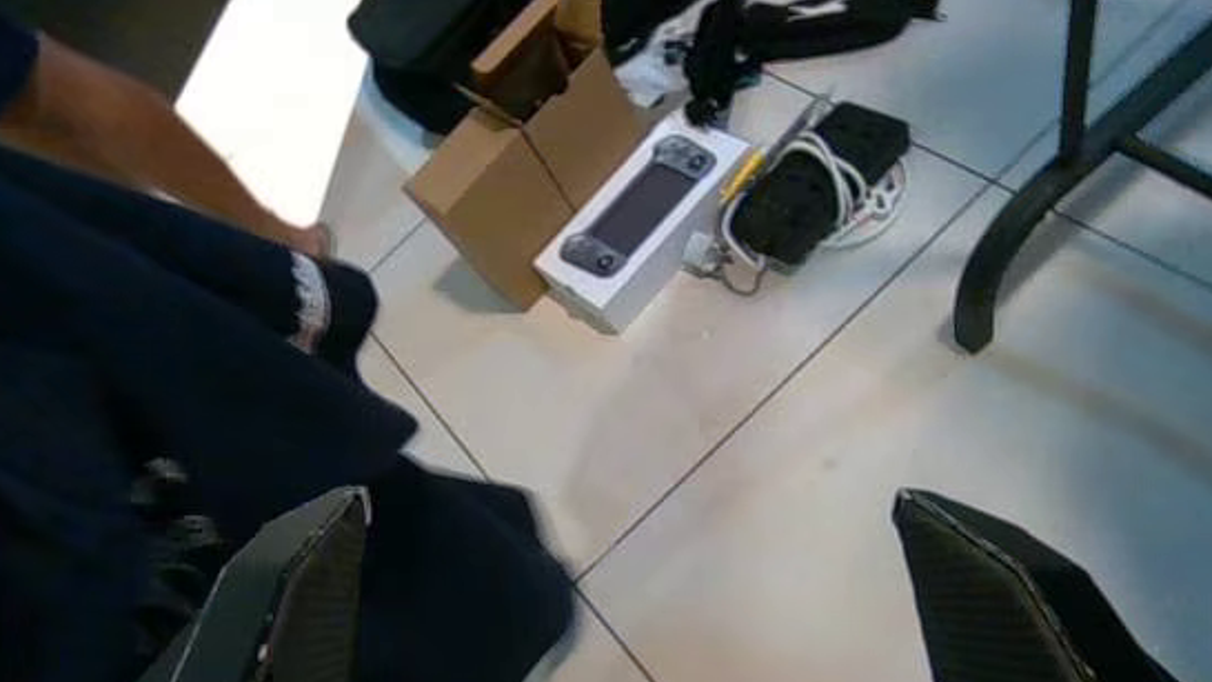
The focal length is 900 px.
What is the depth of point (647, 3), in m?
1.093
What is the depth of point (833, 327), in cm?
87.2
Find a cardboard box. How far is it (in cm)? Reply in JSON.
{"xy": [549, 129], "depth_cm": 91.7}
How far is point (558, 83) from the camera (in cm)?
92.7
